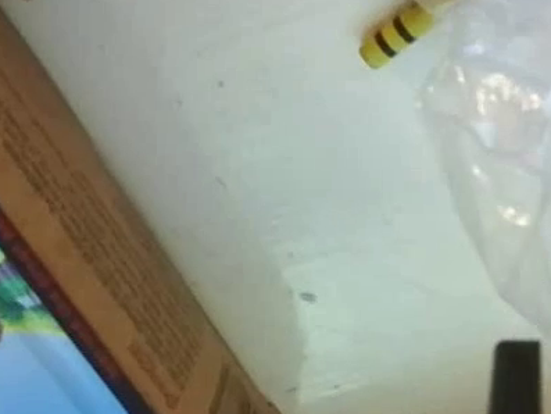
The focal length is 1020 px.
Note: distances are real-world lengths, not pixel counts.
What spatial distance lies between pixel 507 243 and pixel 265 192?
2.95 inches

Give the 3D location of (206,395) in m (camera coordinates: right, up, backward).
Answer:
(-0.021, -0.058, -0.324)

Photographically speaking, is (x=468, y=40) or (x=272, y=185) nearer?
(x=468, y=40)

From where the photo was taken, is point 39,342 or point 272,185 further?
point 272,185

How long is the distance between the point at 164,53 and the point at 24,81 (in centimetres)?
3.6

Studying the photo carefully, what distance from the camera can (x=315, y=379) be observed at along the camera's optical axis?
356 millimetres

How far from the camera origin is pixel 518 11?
0.904 ft

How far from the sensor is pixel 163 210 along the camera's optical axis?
0.33 m

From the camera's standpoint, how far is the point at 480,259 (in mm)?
318

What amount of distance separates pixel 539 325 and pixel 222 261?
102 mm

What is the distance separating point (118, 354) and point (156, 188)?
56mm

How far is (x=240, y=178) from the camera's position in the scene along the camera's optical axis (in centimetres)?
31.8

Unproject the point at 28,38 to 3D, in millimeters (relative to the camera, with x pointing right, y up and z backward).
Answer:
(-64, 45, -305)

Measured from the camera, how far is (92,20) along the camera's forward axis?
0.30 metres

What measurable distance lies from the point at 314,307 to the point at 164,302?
0.161 feet

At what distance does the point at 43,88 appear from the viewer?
303mm

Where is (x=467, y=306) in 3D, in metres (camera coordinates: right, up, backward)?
(0.062, -0.032, -0.330)

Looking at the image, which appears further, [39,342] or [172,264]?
[172,264]

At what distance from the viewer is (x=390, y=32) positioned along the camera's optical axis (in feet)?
0.92

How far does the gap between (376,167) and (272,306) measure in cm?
6.4

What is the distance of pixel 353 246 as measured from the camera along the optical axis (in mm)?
325
